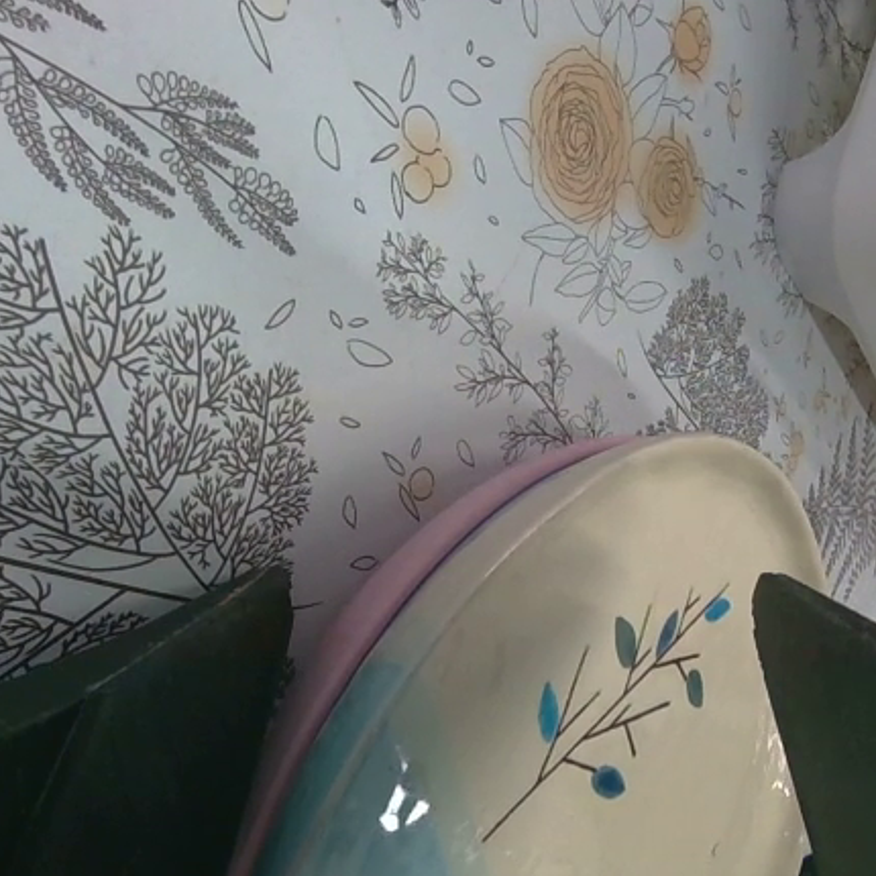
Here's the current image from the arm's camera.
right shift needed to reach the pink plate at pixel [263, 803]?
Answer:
no
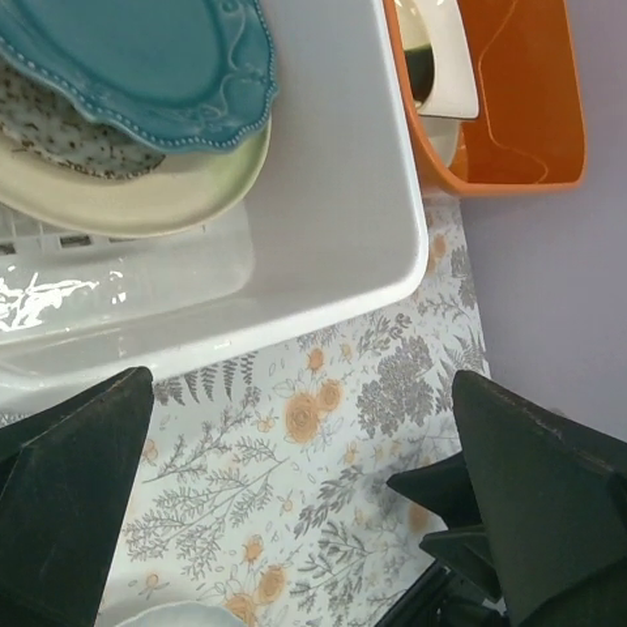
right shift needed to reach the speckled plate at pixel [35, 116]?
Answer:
no
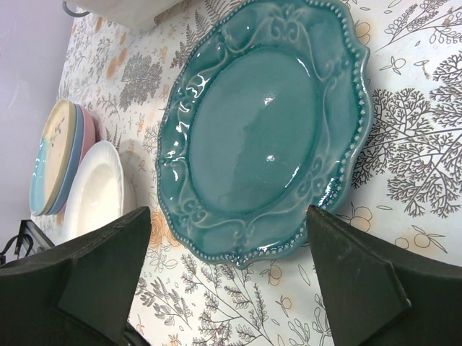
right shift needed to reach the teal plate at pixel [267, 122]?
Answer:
yes
